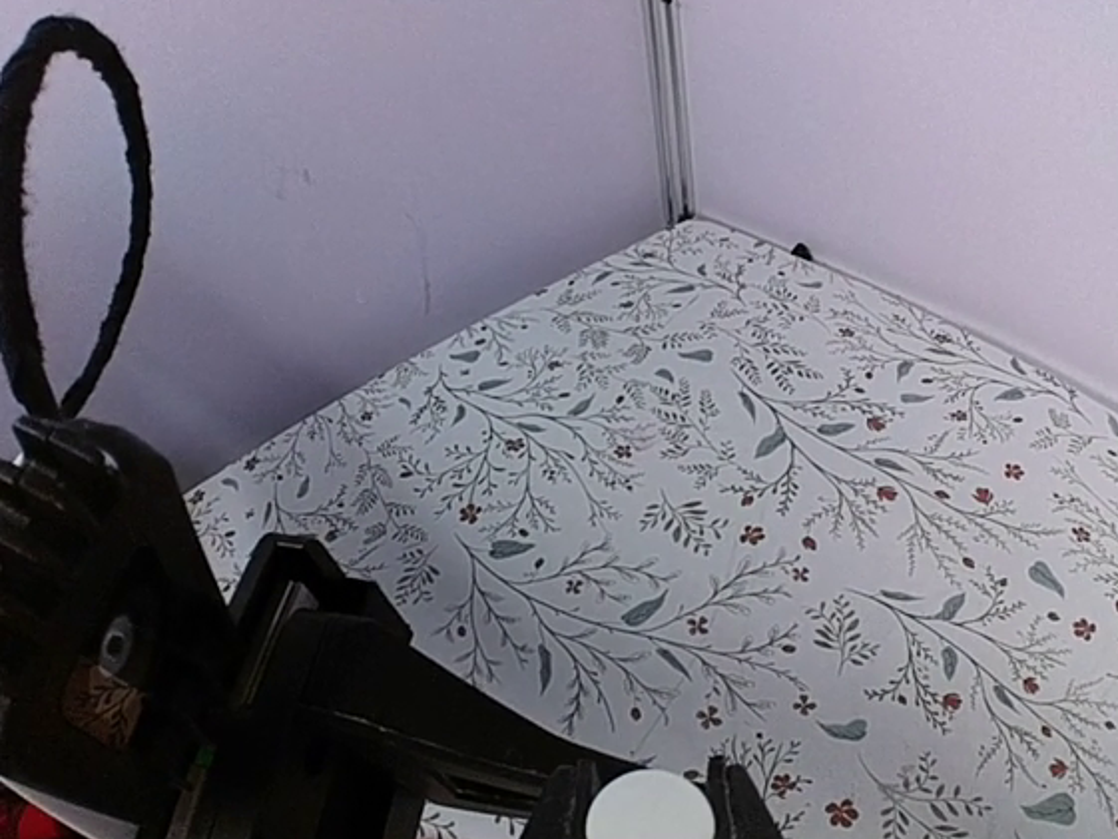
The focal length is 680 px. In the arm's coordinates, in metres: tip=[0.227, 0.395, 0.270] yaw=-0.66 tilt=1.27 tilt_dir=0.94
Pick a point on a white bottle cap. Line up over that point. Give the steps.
White bottle cap: pixel (648, 828)
Spot straight below the gripper: below the picture
Error right in the picture: about 0.002 m
Error up in the picture: about -0.010 m (measured parallel to the ground, though from here the point appears above the landing spot)
Picture right, in the arm's axes = (cos(yaw), sin(yaw)) = (cos(-0.66), sin(-0.66)) = (0.790, -0.613)
Picture up, in the arm's axes = (-sin(yaw), cos(yaw)) = (0.613, 0.790)
Move = error right * picture right + error up * picture up = 0.002 * (0.790, -0.613) + (-0.010) * (0.613, 0.790) = (-0.005, -0.009) m
New position = tip + move = (0.227, 0.395) + (-0.005, -0.009) = (0.222, 0.386) m
Distance to move = sqrt((-0.005)^2 + (-0.009)^2) = 0.010 m
Lined up already (within 0.02 m)? 0.010 < 0.02, so yes
